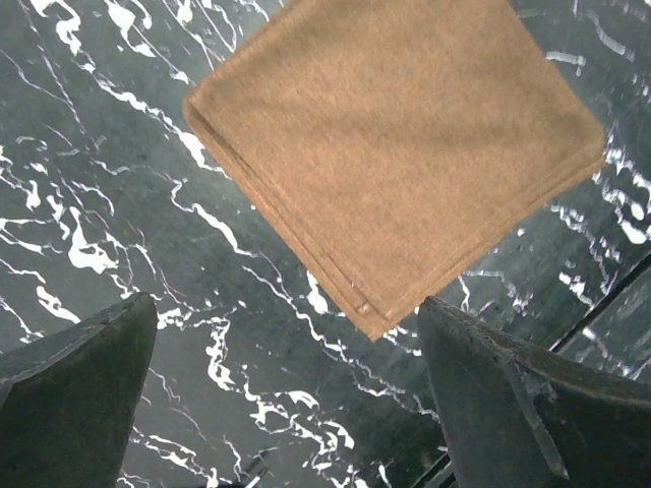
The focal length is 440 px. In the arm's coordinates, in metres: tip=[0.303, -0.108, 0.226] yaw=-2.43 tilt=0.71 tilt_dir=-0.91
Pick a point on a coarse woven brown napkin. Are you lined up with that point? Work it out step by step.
Coarse woven brown napkin: pixel (391, 119)
Going straight down, the gripper lands at: (276, 227)
Error right in the picture ≈ 0.089 m
Error up in the picture ≈ 0.085 m
Picture right, in the arm's axes = (cos(yaw), sin(yaw)) = (cos(-2.43), sin(-2.43)) = (-0.757, -0.653)
Picture up, in the arm's axes = (-sin(yaw), cos(yaw)) = (0.653, -0.757)
Move = error right × picture right + error up × picture up = 0.089 × (-0.757, -0.653) + 0.085 × (0.653, -0.757) = (-0.012, -0.122) m
Goal = tip + move = (0.303, -0.108) + (-0.012, -0.122) = (0.291, -0.230) m
Distance to move = √((-0.012)² + (-0.122)²) = 0.123 m
Lined up (within 0.02 m)? 0.123 ≥ 0.02, so no
